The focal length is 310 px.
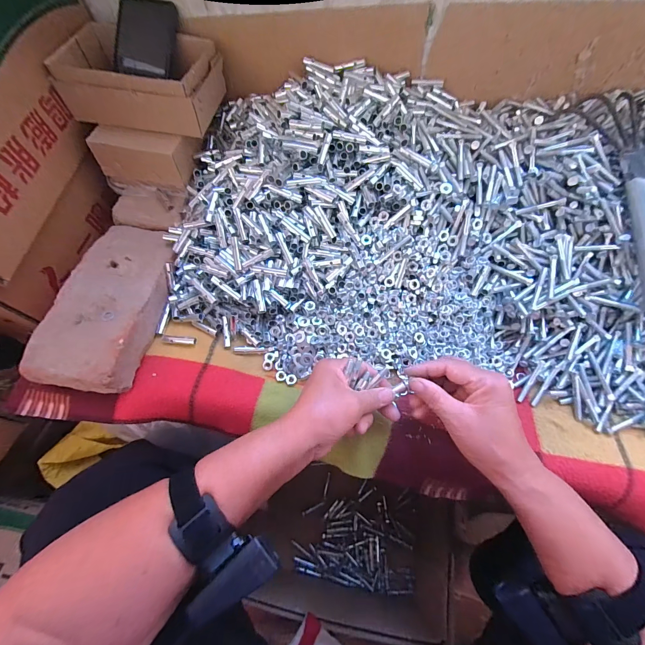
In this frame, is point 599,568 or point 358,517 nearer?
point 599,568

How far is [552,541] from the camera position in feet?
0.803

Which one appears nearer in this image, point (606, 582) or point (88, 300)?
point (606, 582)

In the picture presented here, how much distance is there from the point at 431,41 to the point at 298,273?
1.158ft

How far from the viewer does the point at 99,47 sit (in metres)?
0.446

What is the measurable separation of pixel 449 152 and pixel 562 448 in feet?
1.250

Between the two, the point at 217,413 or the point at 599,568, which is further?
the point at 217,413

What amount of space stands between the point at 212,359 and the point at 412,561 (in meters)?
0.631

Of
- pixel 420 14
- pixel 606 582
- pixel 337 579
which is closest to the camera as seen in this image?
pixel 606 582

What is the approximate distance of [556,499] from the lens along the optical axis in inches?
9.76

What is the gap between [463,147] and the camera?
40.3 cm

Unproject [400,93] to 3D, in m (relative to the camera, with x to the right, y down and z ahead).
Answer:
(0.105, -0.311, 0.422)

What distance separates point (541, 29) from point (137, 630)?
721 millimetres

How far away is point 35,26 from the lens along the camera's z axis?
1.220 ft

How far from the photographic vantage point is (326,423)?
11.11 inches

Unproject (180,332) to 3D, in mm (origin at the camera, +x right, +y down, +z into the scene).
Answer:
(-195, 14, 426)

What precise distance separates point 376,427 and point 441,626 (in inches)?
16.94

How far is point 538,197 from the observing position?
39.4cm

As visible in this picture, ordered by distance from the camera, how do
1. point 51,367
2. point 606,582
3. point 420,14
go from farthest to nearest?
point 420,14 > point 51,367 > point 606,582

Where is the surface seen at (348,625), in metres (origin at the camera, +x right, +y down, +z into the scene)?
(0.044, 0.506, 0.519)

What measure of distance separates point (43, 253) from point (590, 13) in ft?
2.417

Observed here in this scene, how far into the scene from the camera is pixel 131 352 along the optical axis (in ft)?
1.237

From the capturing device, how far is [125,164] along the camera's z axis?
0.443m
